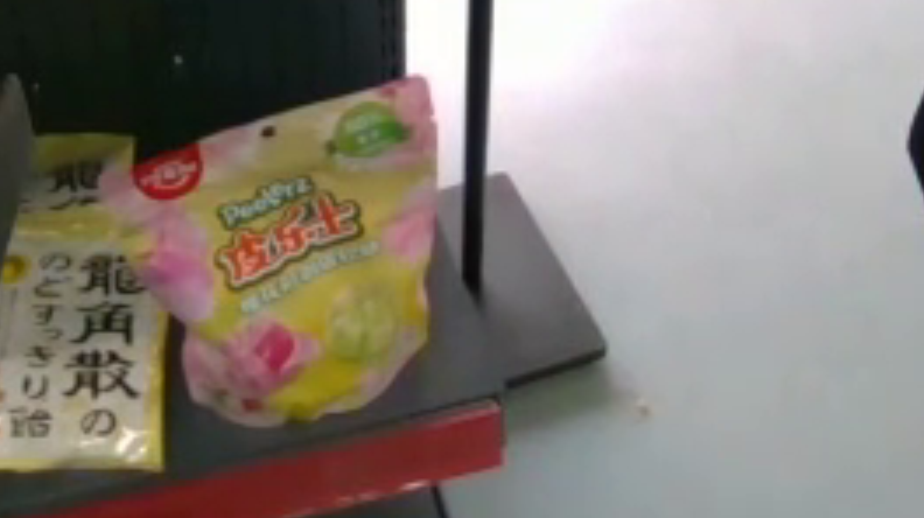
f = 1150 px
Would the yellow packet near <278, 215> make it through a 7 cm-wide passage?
No.
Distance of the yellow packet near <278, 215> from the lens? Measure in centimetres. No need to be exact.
62 cm.
